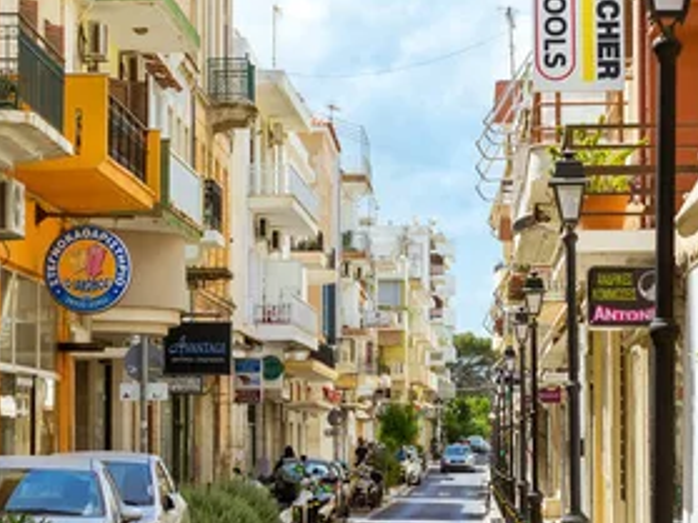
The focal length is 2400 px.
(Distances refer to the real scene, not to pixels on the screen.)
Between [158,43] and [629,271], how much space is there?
54.0ft

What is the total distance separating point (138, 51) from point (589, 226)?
41.4 ft

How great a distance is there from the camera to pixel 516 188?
134 ft

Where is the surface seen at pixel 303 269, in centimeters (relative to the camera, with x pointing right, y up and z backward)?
(-145, -24, -7701)

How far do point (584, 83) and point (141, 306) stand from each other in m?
12.2

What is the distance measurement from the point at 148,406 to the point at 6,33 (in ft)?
59.8

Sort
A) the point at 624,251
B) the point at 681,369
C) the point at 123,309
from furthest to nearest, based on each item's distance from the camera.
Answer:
the point at 123,309 > the point at 624,251 > the point at 681,369

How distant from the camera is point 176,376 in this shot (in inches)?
1717

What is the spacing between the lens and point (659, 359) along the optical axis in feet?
35.6

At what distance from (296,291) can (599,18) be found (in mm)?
41974

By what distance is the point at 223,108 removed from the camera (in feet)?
184

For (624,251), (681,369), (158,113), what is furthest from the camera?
(158,113)

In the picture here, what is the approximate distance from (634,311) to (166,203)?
1246 cm

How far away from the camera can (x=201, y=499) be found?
2993cm

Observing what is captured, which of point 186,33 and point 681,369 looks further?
point 186,33

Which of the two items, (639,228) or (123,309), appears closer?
(639,228)

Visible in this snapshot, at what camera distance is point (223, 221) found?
5879 centimetres

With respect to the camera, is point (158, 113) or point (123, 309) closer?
point (123, 309)

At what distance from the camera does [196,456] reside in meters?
54.7

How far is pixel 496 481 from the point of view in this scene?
70747 millimetres

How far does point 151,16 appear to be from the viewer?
39.4 metres

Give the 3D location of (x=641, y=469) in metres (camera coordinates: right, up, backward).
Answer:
(3.66, -2.60, -30.09)

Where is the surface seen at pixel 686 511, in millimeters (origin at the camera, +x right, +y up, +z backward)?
(3218, -2384, -22910)
